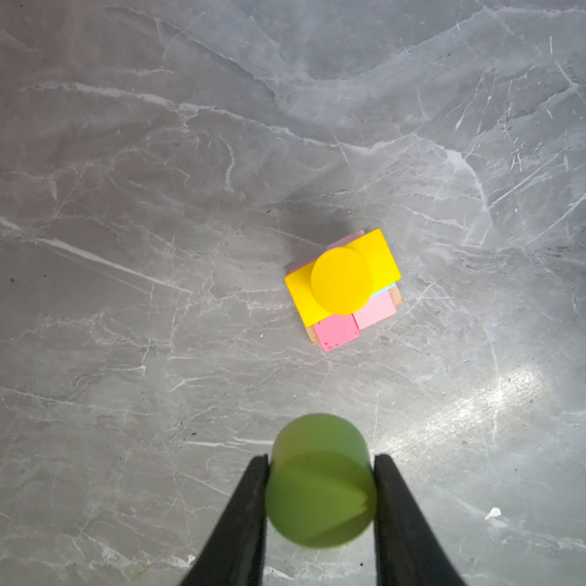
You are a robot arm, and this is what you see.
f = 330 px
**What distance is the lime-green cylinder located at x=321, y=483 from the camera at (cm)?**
About 8.1 centimeters

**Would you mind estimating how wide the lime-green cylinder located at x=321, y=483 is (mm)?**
About 26 millimeters

